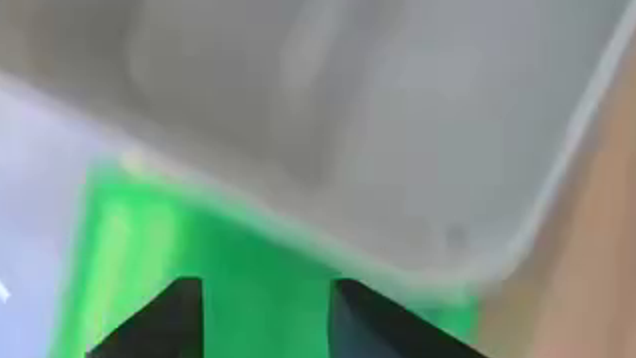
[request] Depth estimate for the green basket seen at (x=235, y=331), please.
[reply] roughly 28.4 centimetres
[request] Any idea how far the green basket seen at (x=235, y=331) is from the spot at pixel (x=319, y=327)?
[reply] roughly 4.0 centimetres
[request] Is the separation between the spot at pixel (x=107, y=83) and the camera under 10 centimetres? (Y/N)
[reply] N
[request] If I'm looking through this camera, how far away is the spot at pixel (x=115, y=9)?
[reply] roughly 25.8 centimetres
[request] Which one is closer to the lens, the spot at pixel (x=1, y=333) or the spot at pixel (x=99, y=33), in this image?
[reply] the spot at pixel (x=99, y=33)
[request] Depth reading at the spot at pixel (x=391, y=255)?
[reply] roughly 22.4 centimetres
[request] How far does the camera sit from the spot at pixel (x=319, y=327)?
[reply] roughly 27.1 centimetres
